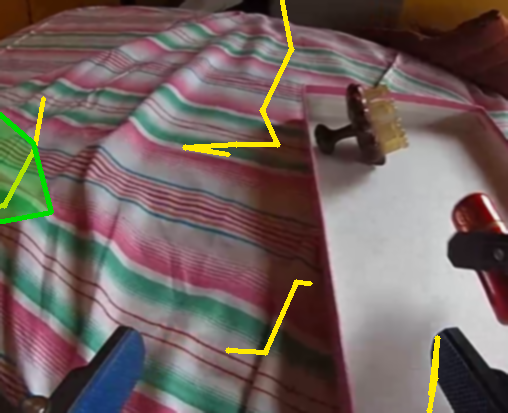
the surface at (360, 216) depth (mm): 237
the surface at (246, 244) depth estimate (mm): 221
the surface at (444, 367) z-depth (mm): 93
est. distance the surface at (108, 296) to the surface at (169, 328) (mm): 42
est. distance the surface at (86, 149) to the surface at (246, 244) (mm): 162
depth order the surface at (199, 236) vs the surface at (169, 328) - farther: surface at (199, 236)
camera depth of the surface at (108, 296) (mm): 189
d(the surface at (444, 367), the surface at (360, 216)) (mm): 151
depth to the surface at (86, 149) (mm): 275
